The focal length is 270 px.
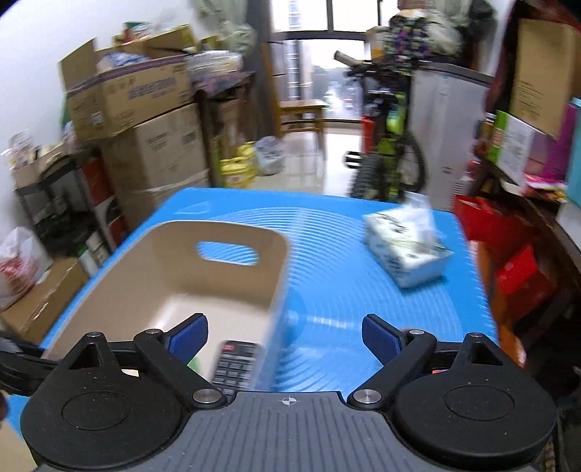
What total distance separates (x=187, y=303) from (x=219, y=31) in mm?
1846

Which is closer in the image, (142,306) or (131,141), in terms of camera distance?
(142,306)

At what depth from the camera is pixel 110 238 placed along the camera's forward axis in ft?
3.441

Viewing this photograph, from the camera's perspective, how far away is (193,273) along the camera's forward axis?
0.368m

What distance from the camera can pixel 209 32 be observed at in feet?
4.373

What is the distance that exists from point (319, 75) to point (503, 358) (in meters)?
3.205

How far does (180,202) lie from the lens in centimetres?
61.4

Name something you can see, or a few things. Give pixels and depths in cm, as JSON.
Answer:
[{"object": "remote", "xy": [236, 365], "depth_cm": 27.6}, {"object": "bicycle", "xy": [392, 153], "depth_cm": 87.9}, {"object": "tissue pack", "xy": [405, 247], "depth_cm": 36.6}]

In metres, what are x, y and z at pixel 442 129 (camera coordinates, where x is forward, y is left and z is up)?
(1.078, -0.750, 0.622)

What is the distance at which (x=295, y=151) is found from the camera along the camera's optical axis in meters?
2.214

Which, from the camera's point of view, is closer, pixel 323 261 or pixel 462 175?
pixel 323 261

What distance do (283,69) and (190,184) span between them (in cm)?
181.6

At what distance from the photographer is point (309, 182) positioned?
68.49 inches

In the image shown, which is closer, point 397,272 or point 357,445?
point 357,445

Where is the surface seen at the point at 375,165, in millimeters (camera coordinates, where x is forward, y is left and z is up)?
(673, -229, 242)

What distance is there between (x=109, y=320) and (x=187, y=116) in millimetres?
1020

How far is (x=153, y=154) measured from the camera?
34.27 inches

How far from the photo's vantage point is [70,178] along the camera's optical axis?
0.819 m
